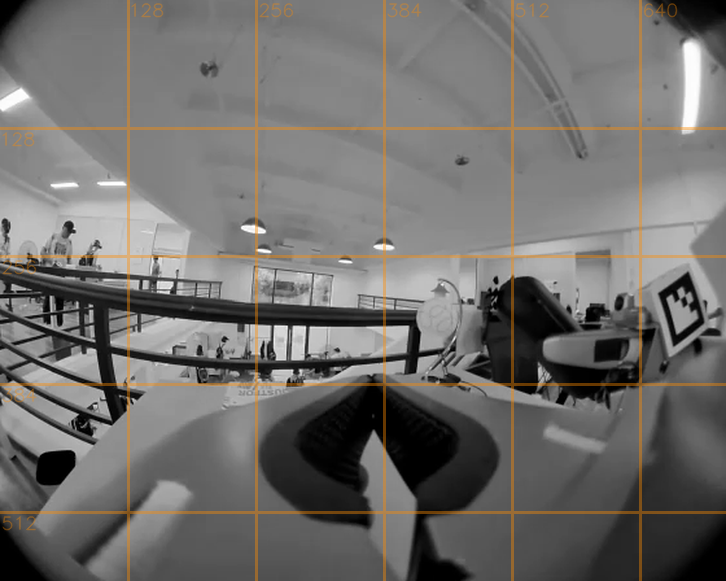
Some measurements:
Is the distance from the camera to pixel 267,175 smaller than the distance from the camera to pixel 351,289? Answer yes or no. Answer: yes
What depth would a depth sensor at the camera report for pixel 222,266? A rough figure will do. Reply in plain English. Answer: Estimated at 17 feet.
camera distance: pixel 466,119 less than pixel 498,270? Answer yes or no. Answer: yes
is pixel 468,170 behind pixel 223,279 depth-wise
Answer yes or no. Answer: no
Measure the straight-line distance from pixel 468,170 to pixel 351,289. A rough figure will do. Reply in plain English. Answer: Somewhere around 16 feet.
